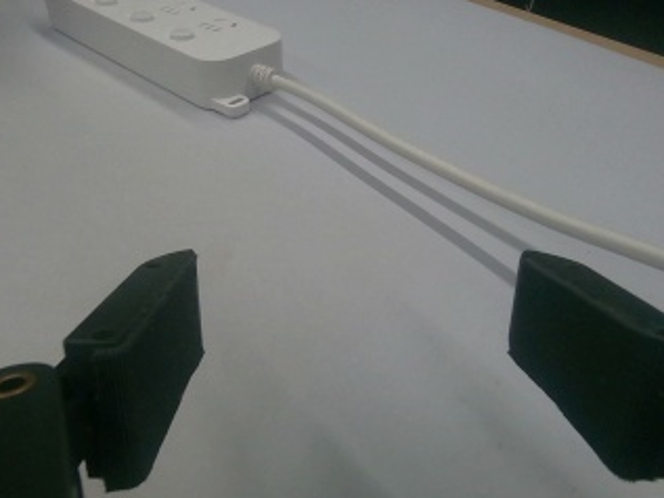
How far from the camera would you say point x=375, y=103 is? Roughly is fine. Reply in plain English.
In this image, the depth of point x=375, y=103 is roughly 30 cm.
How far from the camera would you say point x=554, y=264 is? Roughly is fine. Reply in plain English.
In this image, the depth of point x=554, y=264 is roughly 9 cm.
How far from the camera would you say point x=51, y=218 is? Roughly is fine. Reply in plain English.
In this image, the depth of point x=51, y=218 is roughly 19 cm.
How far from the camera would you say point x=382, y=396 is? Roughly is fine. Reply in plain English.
In this image, the depth of point x=382, y=396 is roughly 15 cm.
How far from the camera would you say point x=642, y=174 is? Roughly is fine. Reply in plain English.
In this image, the depth of point x=642, y=174 is roughly 27 cm.
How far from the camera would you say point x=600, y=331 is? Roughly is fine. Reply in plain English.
In this image, the depth of point x=600, y=331 is roughly 8 cm.
